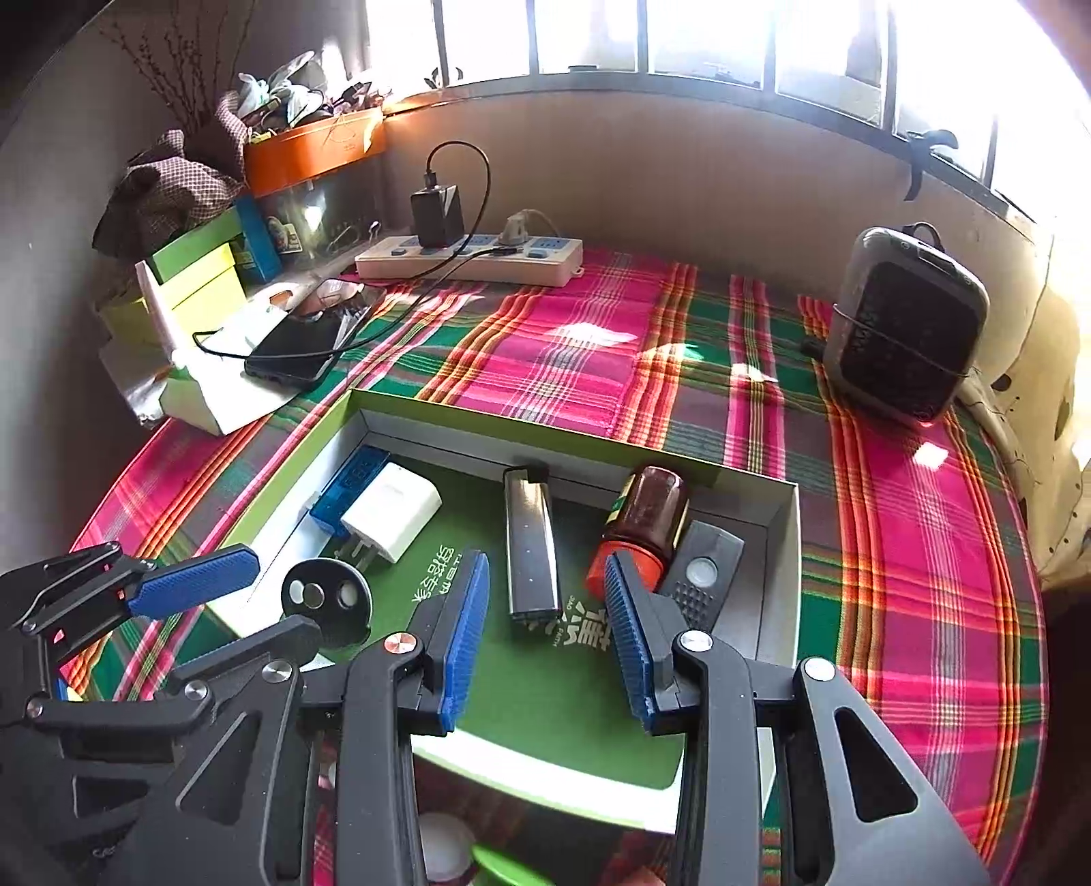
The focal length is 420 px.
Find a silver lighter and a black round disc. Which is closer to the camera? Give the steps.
Silver lighter: at (530, 546), depth ≈ 17.8 cm
Black round disc: at (328, 600), depth ≈ 15.1 cm
Comparison: 15.1 < 17.8
Closer: black round disc
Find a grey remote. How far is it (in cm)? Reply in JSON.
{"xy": [703, 573], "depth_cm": 15.1}
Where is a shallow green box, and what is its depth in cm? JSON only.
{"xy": [788, 539], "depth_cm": 15.3}
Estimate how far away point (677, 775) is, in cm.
11.8
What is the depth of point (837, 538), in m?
0.18
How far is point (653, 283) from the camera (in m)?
0.37
